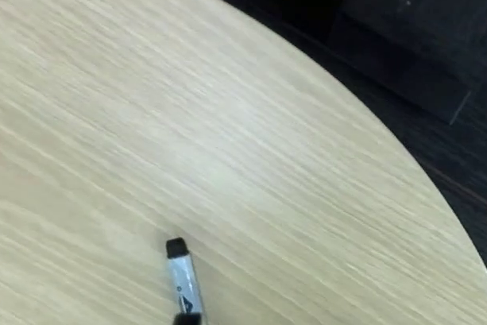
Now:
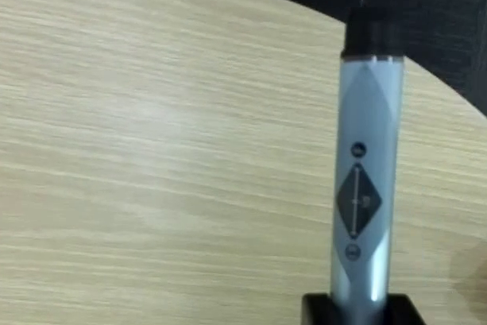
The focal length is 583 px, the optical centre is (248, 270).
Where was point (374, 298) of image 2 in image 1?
moved
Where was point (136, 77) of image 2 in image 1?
[158, 95]
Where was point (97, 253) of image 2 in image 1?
[46, 246]
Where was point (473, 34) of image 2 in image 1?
out of view
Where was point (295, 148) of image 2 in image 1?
[283, 231]
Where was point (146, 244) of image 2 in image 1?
[97, 258]
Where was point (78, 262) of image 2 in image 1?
[24, 246]
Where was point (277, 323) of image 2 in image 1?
out of view
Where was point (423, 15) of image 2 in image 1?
out of view
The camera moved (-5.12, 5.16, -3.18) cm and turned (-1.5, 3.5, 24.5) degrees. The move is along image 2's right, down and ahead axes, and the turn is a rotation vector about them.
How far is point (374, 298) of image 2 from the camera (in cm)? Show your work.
Match in image 1: it moved, so can't triangulate
Depth ≈ 16.0 cm
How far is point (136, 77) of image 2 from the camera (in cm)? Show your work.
Match in image 1: (158, 95)
Lens distortion: small
With the camera's turn undone = (158, 95) rotated by (1.5, -3.5, -24.5) degrees = (52, 138)
Shift in x = 52 - 136 = -84 px
Pixels from centre = 52 - 248 = -196 px
Depth = (focal length × move right - pixels from centre × move ahead) / shift = (583 × (-5.12) - (-196) × (-3.18)) / (-84) = (-2984.96 - 623.28) / (-84) = -3608.24 / (-84) = 43.0 cm
